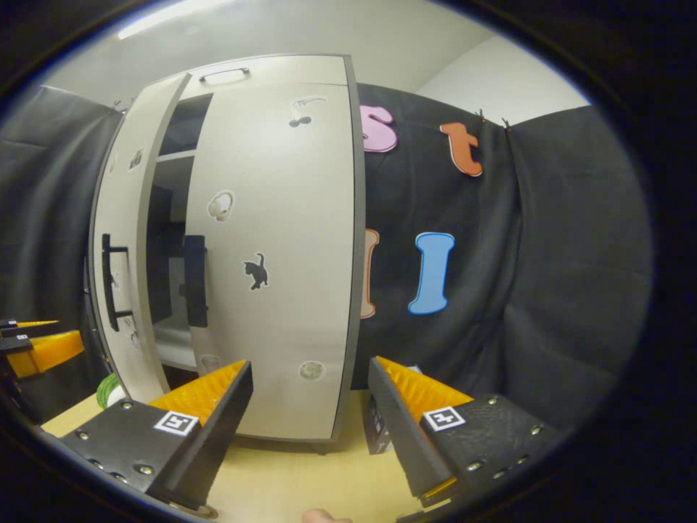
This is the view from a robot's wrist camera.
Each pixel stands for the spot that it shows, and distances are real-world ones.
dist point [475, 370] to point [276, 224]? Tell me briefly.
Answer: approx 101.3 cm
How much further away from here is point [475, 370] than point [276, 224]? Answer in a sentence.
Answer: That's about 48.1 cm.
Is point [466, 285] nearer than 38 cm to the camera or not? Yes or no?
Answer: No
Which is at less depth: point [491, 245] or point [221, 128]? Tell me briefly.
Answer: Point [221, 128], I think.
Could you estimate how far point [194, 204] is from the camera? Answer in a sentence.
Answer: Its depth is about 29.6 cm.
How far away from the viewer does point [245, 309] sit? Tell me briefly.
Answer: Somewhere near 32.0 cm.
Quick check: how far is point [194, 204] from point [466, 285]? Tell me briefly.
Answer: 81.0 cm or so.
